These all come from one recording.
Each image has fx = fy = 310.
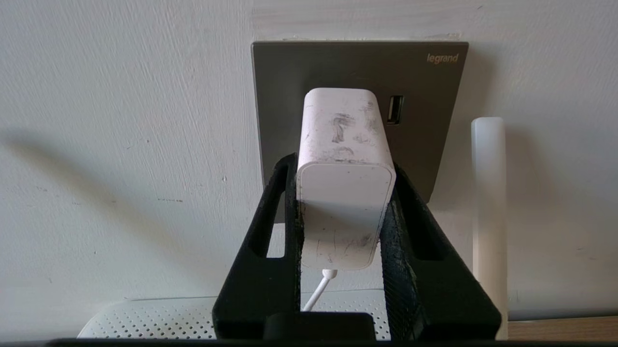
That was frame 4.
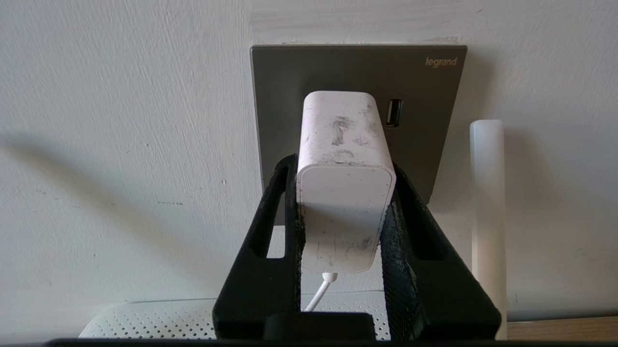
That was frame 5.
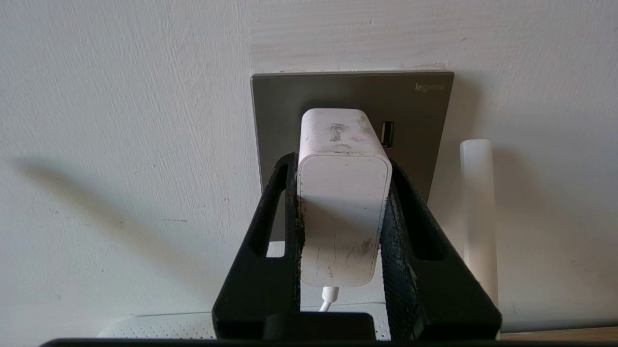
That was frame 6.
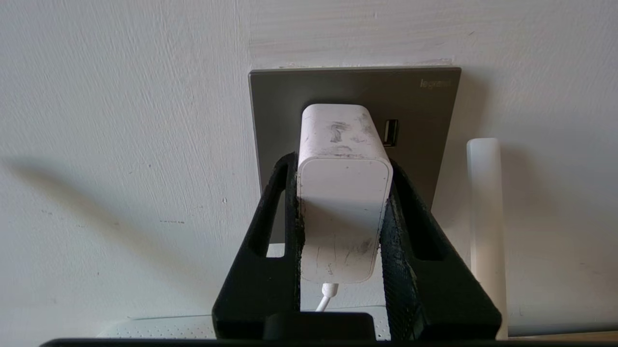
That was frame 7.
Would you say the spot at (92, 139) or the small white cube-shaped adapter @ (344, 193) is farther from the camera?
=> spot at (92, 139)
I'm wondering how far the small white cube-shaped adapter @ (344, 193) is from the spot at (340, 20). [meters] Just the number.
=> 0.070
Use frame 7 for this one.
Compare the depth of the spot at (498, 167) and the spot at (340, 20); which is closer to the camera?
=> spot at (340, 20)
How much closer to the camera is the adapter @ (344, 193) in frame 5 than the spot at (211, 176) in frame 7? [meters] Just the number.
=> 0.057
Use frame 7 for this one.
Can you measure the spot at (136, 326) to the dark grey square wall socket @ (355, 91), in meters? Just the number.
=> 0.204
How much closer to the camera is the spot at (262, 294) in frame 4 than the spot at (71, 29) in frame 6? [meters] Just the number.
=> 0.059
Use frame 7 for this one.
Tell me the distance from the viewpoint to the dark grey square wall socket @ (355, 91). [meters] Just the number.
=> 0.129
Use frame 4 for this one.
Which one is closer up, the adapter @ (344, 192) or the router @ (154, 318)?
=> adapter
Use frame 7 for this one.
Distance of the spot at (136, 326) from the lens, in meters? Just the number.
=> 0.206
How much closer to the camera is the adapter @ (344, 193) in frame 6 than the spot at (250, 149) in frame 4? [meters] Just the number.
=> 0.048
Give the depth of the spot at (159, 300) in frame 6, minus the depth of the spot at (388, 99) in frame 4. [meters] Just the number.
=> 0.072
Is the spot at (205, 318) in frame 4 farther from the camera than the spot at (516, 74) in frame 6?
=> yes
